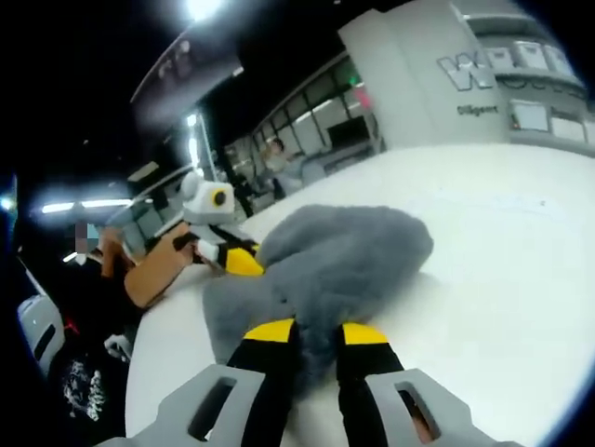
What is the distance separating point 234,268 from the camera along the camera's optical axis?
216 mm

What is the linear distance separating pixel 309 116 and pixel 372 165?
4.039 meters

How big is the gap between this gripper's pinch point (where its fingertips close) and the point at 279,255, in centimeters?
8.4

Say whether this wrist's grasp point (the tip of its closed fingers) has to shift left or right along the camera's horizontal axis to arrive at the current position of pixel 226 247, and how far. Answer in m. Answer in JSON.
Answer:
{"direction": "left", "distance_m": 0.113}

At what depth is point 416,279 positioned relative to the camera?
16.0 cm

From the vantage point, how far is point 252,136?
520.9 cm

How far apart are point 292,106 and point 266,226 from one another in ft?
15.701

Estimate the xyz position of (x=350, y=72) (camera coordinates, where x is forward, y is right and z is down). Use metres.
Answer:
(2.631, 0.726, -2.883)

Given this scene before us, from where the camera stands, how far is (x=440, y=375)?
0.253ft

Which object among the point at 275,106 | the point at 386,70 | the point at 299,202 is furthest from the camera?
the point at 275,106

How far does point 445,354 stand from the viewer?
0.088 meters

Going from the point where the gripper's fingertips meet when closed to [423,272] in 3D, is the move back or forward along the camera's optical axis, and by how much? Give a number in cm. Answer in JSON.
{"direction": "forward", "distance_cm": 3.7}

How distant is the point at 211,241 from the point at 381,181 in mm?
425

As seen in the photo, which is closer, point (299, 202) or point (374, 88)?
point (299, 202)

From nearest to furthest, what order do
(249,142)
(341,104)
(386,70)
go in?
(386,70), (341,104), (249,142)

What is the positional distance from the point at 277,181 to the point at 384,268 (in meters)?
2.998

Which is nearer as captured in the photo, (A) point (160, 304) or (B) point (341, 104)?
(A) point (160, 304)

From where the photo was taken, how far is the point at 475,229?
0.573ft

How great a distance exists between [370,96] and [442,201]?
2.616 metres

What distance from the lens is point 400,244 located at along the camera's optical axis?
0.453 feet

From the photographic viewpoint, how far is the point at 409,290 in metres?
0.154

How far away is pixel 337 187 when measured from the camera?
0.575 metres

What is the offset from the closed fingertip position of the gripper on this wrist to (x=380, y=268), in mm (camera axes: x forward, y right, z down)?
(7, 39, -29)

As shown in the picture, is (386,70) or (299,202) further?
(386,70)

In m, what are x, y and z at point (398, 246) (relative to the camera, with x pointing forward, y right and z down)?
(0.138, 0.066, 0.010)

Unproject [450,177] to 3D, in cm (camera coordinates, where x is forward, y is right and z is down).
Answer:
(33.6, 30.2, -11.8)

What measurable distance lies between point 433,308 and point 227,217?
294mm
